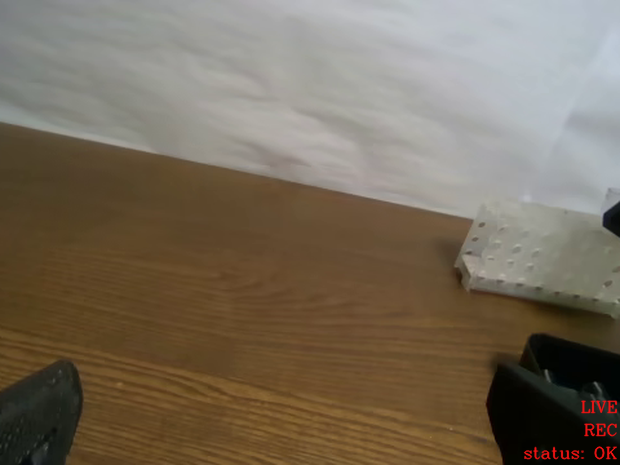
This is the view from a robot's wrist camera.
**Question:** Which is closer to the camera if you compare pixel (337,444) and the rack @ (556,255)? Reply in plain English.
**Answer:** Pixel (337,444) is closest.

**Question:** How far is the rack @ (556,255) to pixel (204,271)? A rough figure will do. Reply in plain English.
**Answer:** Somewhere around 37 centimeters.

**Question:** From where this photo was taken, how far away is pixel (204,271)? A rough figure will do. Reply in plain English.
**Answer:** 41 centimeters or so.

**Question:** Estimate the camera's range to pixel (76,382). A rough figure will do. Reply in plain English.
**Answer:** The camera is 9 centimeters from pixel (76,382).

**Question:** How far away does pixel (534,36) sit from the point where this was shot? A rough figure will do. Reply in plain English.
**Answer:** Approximately 53 centimeters.

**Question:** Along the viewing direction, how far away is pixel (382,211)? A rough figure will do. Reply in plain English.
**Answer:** Somewhere near 61 centimeters.

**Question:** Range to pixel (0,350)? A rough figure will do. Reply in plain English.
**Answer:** Pixel (0,350) sits about 28 centimeters away.

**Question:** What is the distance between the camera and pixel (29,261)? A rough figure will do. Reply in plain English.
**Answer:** About 37 centimeters.

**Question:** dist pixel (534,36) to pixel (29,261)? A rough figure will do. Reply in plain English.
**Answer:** Approximately 62 centimeters.

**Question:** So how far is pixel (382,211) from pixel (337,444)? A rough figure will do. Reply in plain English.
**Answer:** It comes to 38 centimeters.

